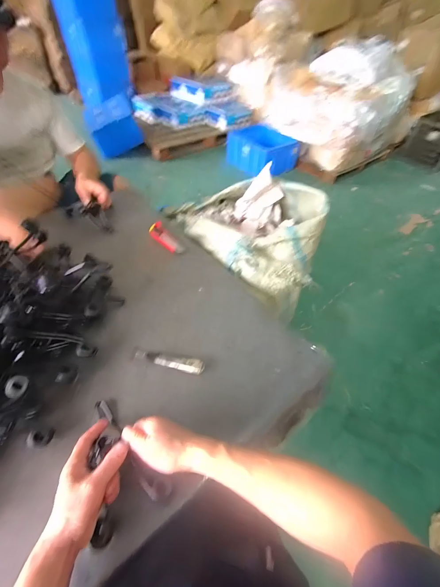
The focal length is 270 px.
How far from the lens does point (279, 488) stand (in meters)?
0.331

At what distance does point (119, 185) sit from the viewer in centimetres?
106.7

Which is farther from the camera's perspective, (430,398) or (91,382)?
(430,398)

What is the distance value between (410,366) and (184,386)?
1358 millimetres

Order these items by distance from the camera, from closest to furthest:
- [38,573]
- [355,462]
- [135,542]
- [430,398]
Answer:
[38,573], [135,542], [355,462], [430,398]

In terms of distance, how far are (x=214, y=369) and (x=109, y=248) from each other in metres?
0.461

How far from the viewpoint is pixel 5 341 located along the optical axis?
45.7 cm

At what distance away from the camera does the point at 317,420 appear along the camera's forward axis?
111.5cm

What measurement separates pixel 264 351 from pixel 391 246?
2.034 meters

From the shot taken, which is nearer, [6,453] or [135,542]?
[135,542]

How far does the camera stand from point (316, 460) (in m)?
1.071

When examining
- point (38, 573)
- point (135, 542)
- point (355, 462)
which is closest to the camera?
point (38, 573)

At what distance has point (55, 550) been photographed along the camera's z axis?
305 mm

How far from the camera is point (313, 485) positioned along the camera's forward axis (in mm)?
323

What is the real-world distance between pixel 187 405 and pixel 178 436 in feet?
0.387

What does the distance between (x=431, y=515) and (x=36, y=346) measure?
1406 millimetres

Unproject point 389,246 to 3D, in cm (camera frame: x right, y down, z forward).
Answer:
(134.3, -37.4, 212.2)

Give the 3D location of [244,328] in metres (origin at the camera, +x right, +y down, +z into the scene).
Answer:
(0.057, 0.080, 0.616)

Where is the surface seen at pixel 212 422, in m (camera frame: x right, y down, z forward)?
(-0.014, 0.242, 0.503)

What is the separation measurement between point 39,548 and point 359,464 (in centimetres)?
113.8

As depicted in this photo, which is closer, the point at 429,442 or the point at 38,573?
the point at 38,573

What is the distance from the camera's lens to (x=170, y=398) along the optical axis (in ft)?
1.685

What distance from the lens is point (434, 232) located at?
2.060 meters
